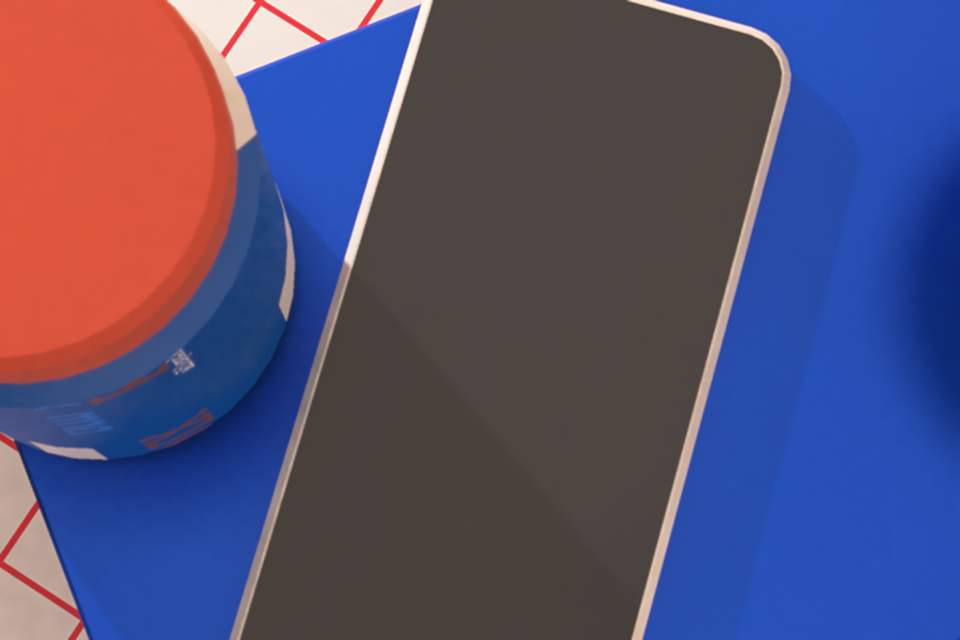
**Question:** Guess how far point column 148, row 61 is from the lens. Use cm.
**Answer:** 31.8

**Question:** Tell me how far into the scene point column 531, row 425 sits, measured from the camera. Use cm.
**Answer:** 40.0

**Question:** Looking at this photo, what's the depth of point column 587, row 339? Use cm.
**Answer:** 40.3

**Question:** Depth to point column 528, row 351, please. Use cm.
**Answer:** 40.3

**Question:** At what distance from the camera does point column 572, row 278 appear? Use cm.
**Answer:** 40.6

